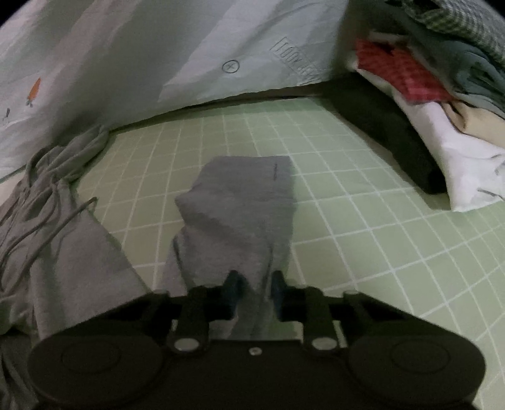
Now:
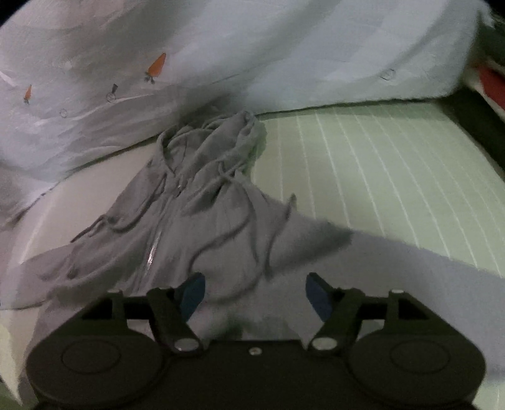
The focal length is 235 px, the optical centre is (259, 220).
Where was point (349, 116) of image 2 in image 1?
[196, 118]
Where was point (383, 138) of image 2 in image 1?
[217, 133]
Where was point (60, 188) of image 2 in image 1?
out of view
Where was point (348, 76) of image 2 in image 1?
[189, 76]
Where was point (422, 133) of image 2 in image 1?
[274, 122]
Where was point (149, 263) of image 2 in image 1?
out of view
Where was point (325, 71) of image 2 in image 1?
[166, 75]
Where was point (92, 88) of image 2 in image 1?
out of view
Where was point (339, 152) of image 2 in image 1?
[160, 152]
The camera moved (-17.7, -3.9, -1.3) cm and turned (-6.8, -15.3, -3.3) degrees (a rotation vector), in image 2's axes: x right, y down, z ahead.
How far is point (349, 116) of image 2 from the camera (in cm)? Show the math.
Same point in image 1: (196, 118)
Lens distortion: too large to triangulate
Depth by eye ≈ 40.4 cm
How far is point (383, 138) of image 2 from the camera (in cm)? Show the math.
Same point in image 1: (217, 133)
Lens distortion: too large to triangulate
Depth by eye ≈ 34.3 cm
